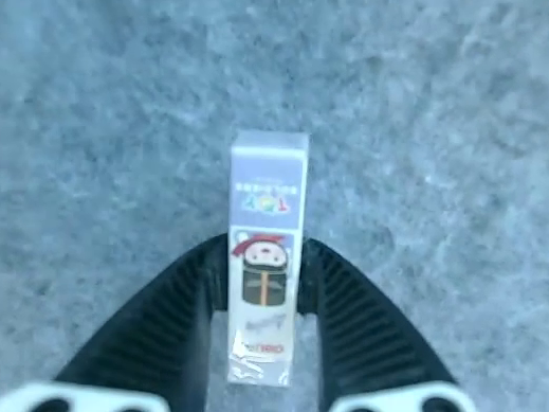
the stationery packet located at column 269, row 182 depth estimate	11 centimetres.
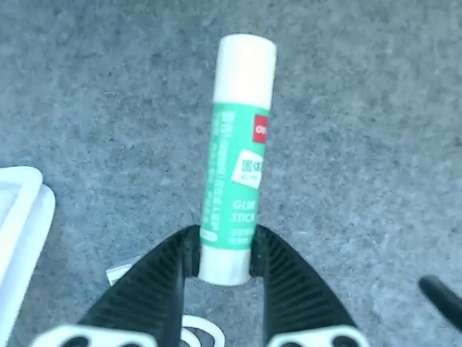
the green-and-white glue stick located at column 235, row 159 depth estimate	11 centimetres.
